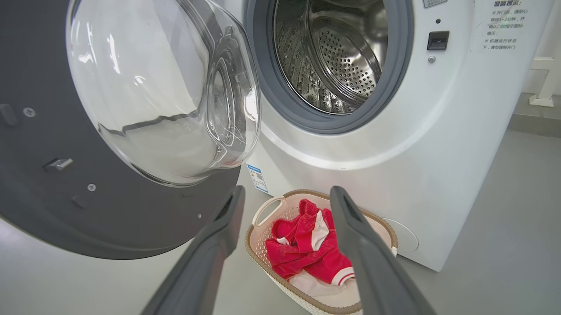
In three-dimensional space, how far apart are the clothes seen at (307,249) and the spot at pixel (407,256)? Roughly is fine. About 23 cm
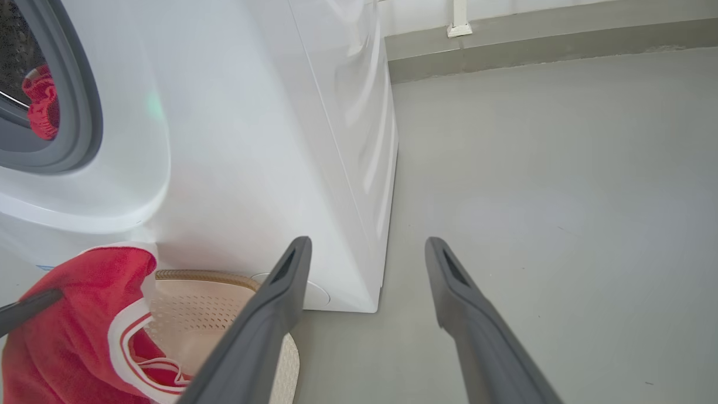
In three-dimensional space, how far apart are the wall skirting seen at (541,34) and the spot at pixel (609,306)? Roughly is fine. About 76 cm
